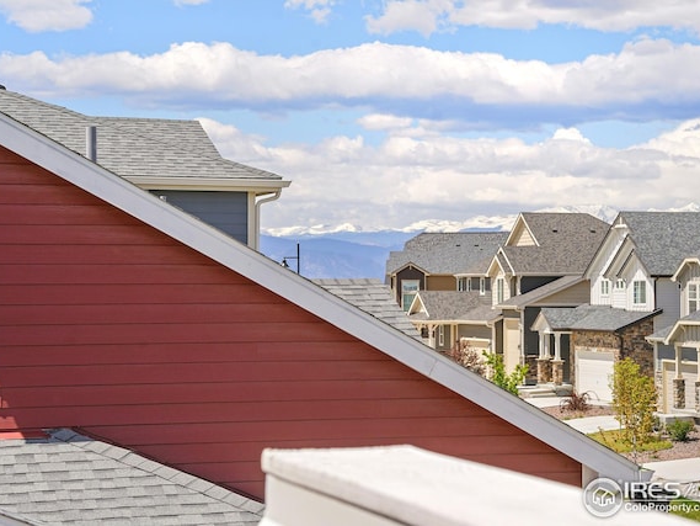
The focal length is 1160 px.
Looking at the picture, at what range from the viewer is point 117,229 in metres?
10.5

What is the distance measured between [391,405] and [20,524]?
12.7ft

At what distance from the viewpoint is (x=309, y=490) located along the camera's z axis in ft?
8.61

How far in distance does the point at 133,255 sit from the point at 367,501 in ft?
27.5

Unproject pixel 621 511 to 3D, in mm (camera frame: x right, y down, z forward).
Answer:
(505, 461, 2156)

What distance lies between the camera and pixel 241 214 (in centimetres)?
1863

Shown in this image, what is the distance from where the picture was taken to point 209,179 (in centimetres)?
1805

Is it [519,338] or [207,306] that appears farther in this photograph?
[519,338]

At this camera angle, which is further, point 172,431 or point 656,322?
point 656,322

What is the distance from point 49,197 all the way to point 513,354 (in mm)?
58772

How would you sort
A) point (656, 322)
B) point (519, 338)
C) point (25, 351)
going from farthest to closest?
point (519, 338) → point (656, 322) → point (25, 351)

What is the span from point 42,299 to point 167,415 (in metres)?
1.53

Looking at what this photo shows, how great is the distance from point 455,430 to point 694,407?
36605 mm

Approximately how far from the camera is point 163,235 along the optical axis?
10.5 m

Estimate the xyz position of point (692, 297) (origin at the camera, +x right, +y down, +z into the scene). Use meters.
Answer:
(14.04, 1.41, 47.71)

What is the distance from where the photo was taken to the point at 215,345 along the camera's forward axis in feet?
34.8

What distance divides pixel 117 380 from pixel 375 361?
2.38 meters

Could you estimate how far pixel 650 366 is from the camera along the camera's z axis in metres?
54.4

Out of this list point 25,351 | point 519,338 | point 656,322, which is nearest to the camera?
point 25,351

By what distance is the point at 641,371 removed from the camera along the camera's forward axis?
175 ft

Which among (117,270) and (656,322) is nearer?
(117,270)

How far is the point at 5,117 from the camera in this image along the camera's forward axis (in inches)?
404

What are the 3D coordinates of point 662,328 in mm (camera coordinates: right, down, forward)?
(14206, 2965, 52834)
